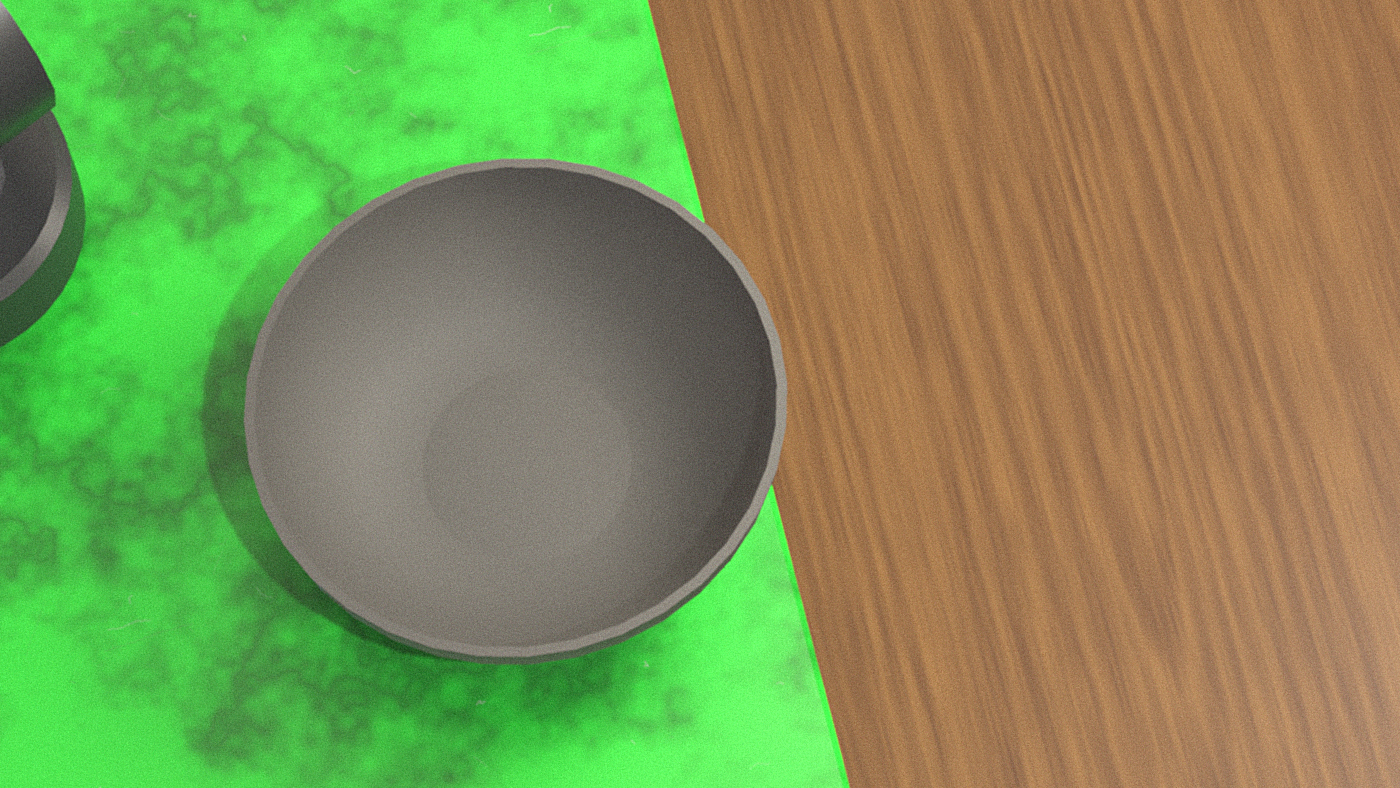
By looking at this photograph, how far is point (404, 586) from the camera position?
4.674ft

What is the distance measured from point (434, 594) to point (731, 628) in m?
0.090

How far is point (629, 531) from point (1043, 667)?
3.057 ft

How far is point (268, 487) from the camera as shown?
139.9 cm

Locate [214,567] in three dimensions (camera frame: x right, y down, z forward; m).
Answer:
(-0.147, 0.053, 1.443)

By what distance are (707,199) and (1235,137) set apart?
274mm

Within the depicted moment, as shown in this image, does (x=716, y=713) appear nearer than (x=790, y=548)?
Yes

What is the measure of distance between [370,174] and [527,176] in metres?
0.075

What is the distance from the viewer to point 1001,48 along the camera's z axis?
8.145 ft

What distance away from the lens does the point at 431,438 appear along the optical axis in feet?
4.767

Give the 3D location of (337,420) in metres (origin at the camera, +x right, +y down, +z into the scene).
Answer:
(-0.110, 0.008, 1.445)

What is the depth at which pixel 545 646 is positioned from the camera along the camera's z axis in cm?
137.4

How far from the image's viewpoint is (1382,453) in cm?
238.3

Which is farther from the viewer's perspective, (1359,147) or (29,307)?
(1359,147)

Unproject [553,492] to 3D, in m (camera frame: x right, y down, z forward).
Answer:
(-0.044, 0.030, 1.444)

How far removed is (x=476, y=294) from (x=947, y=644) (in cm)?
92.2

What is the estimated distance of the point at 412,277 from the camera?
145.6 cm

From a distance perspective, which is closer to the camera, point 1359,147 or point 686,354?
point 686,354

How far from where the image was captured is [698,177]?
2460 mm

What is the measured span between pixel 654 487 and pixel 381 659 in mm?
97

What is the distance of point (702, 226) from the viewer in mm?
1425
